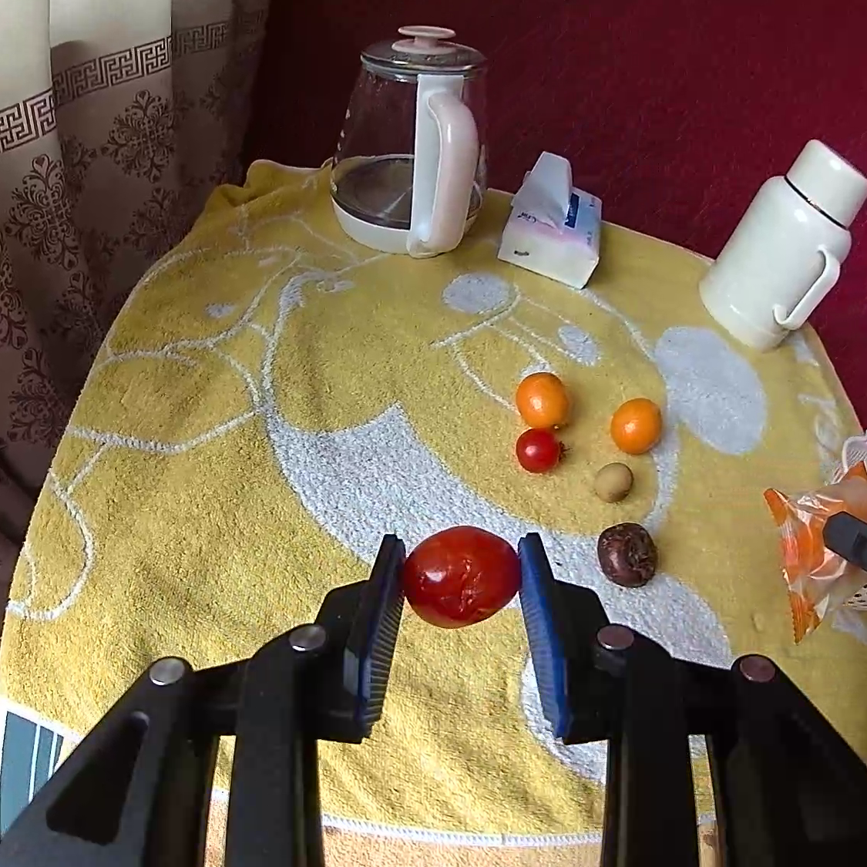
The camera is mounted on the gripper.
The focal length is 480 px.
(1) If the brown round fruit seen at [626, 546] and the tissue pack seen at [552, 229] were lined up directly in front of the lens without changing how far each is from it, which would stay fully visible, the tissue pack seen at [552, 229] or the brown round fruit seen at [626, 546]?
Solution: the brown round fruit
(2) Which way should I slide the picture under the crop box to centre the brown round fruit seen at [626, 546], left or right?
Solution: left
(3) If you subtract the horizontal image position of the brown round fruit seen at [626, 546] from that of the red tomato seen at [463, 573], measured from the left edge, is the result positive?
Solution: no
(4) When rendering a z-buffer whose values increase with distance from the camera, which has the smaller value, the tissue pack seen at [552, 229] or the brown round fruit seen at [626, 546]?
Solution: the brown round fruit
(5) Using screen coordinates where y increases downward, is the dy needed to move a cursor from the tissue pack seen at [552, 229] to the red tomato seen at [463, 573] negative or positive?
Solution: positive
